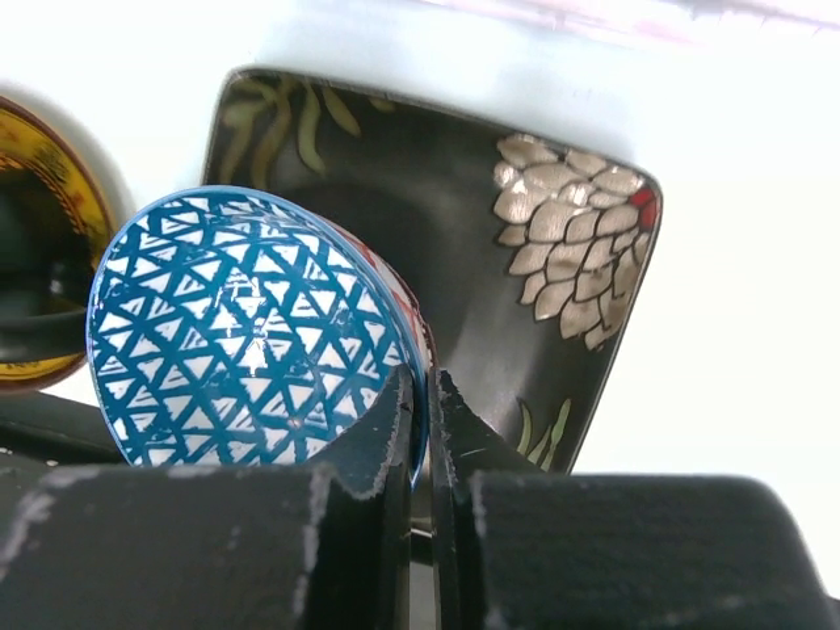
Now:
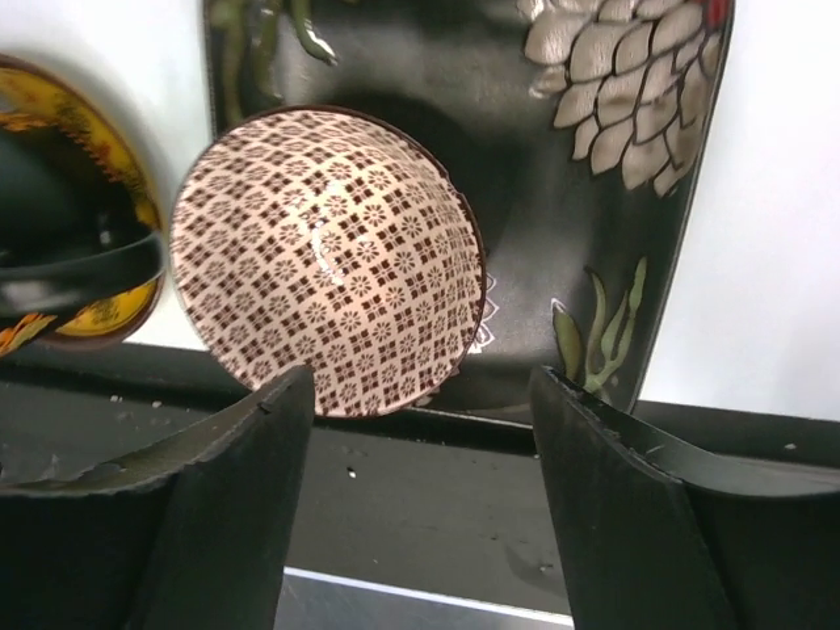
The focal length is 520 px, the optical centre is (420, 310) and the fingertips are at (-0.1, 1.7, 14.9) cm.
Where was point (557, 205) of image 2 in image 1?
[500, 337]
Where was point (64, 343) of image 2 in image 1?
out of view
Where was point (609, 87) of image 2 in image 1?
[559, 251]
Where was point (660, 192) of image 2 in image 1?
[590, 346]
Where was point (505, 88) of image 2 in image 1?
[472, 232]
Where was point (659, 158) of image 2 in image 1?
[592, 317]
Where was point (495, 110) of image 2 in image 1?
[460, 248]
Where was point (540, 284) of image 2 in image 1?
[474, 402]
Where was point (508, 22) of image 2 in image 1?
[483, 183]
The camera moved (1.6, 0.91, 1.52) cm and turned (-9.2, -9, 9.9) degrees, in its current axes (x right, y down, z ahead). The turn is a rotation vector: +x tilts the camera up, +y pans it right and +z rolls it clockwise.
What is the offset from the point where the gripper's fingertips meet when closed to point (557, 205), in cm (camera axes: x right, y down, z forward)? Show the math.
Same point in image 1: (500, 337)
Lens distortion: small
Without the rotation = (500, 337) rotated by (9.2, 9, -9.9) degrees = (583, 231)
Parallax in x = 583 − 557 = 26 px
Pixels from centre = 583 − 420 = 163 px
Depth = (focal length × move right − pixels from centre × move ahead) / parallax = (520 × 1.6 − 163 × 1.52) / 26 = (832 − 247.76) / 26 = 584.24 / 26 = 22.5 cm
Right of the camera = (x − centre x) × depth / focal length = (557 − 420) × 22.5 / 520 = 5.9 cm
Down from the camera = (y − centre y) × depth / focal length = (205 − 310) × 22.5 / 520 = -4.5 cm
Offset = (right, down, depth) − fingertips = (5.9, -4.5, 22.5) − (-0.1, 1.7, 14.9) = (6.0, -6.2, 7.6) cm
Between the fingers? no
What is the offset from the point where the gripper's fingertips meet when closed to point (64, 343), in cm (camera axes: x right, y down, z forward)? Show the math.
Same point in image 1: out of view, so can't triangulate
Estimated depth ≈ 29.7 cm
Right of the camera = (x − centre x) × depth / focal length = (64 − 420) × 29.7 / 520 = -20.3 cm
Down from the camera = (y − centre y) × depth / focal length = (343 − 310) × 29.7 / 520 = 1.9 cm
Offset = (right, down, depth) − fingertips = (-20.3, 1.9, 29.7) − (-0.1, 1.7, 14.9) = (-20.2, 0.2, 14.8) cm
Between the fingers? no
